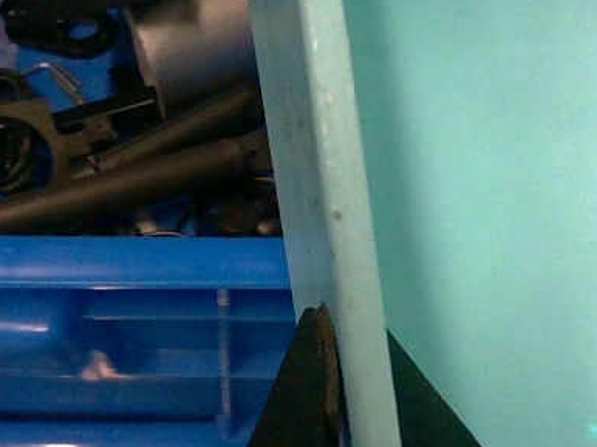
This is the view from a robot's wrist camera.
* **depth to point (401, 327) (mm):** 154
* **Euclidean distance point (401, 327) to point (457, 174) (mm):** 42
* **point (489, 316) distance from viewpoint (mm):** 159
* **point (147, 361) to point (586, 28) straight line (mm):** 194
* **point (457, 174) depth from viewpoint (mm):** 164
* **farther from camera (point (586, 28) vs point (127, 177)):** point (127, 177)
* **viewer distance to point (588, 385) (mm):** 159
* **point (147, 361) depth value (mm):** 252
